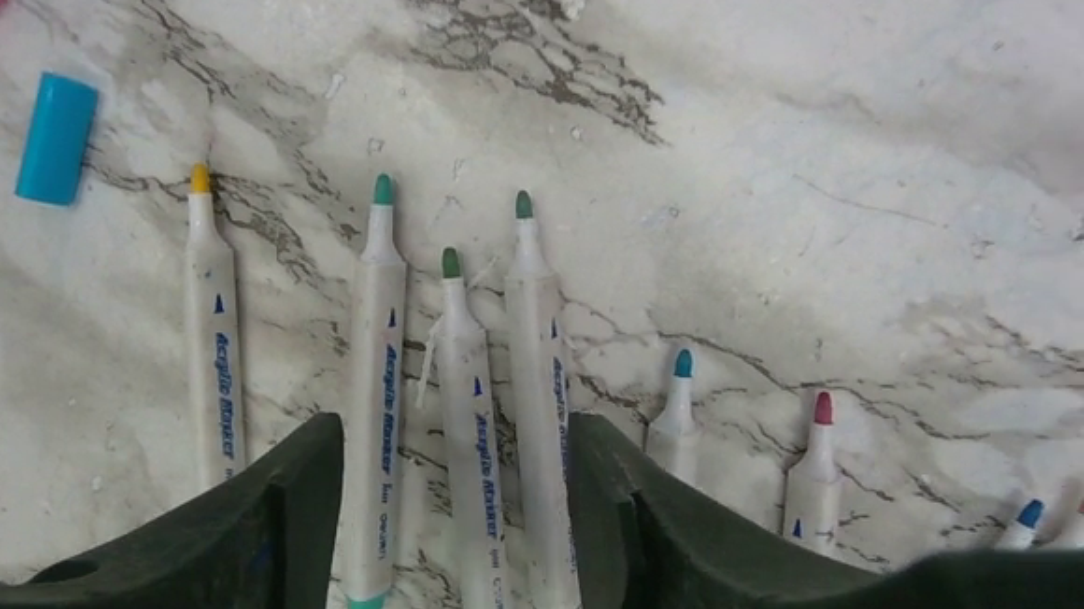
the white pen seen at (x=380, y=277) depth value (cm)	17
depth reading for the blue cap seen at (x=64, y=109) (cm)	17
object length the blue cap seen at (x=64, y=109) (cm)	3
